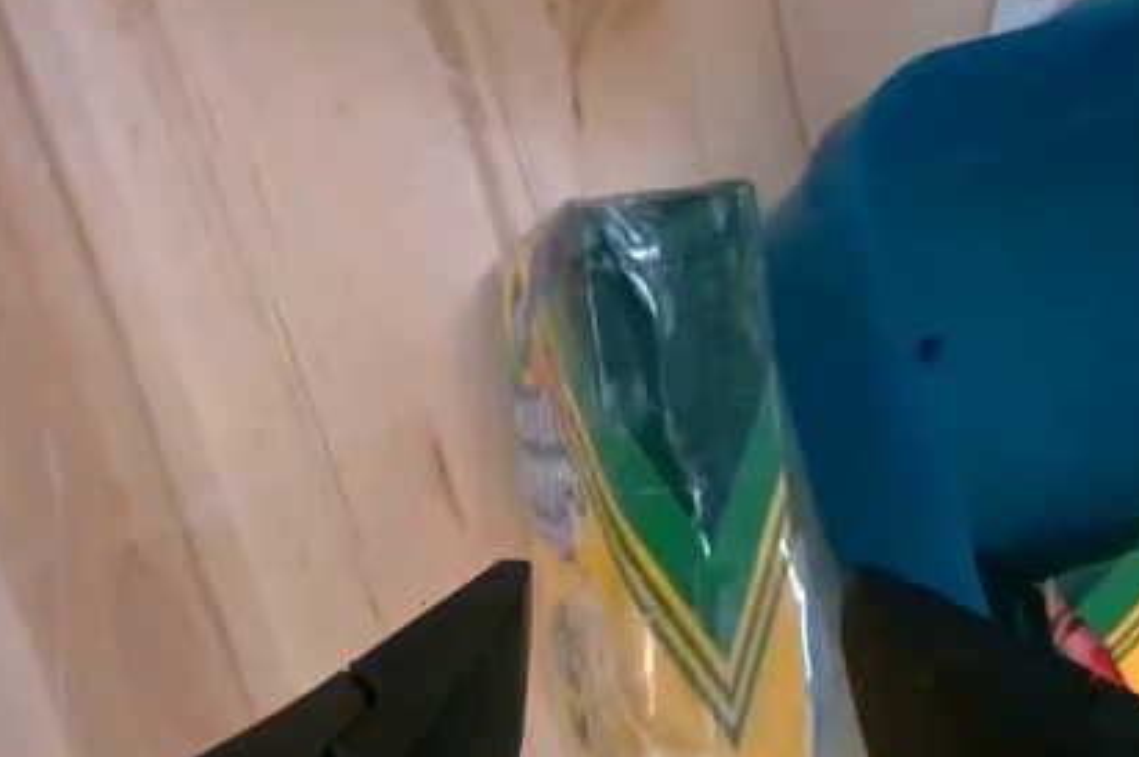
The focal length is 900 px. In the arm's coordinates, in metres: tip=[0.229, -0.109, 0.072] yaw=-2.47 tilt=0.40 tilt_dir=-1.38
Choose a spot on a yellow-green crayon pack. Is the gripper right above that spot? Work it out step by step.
Yellow-green crayon pack: at (659, 578)
Where the gripper would land: (657, 576)
Error right in the image ≈ 0.000 m
Error up in the image ≈ 0.000 m
Image right, in the arm's axes = (cos(yaw), sin(yaw)) = (cos(-2.47), sin(-2.47)) = (-0.783, -0.622)
Image up, in the arm's axes = (-sin(yaw), cos(yaw)) = (0.622, -0.783)
Move = error right × image right + error up × image up = 0.000 × (-0.783, -0.622) + 0.000 × (0.622, -0.783) = (0.000, 0.000) m
Goal = tip + move = (0.229, -0.109) + (0.000, 0.000) = (0.229, -0.109) m
Distance to move = √(0.000² + 0.000²) = 0.000 m
Lined up (within 0.02 m)? 0.000 < 0.02, so yes
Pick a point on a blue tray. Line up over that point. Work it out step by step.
Blue tray: at (1101, 272)
Where the gripper would land: (657, 576)
Error right in the image ≈ 0.128 m
Error up in the image ≈ 0.059 m
Image right, in the arm's axes = (cos(yaw), sin(yaw)) = (cos(-2.47), sin(-2.47)) = (-0.783, -0.622)
Image up, in the arm's axes = (-sin(yaw), cos(yaw)) = (0.622, -0.783)
Move = error right × image right + error up × image up = 0.128 × (-0.783, -0.622) + 0.059 × (0.622, -0.783) = (-0.064, -0.126) m
Goal = tip + move = (0.229, -0.109) + (-0.064, -0.126) = (0.165, -0.235) m
Distance to move = √((-0.064)² + (-0.126)²) = 0.141 m
Lined up before moving (within 0.02 m)? 0.141 ≥ 0.02, so no
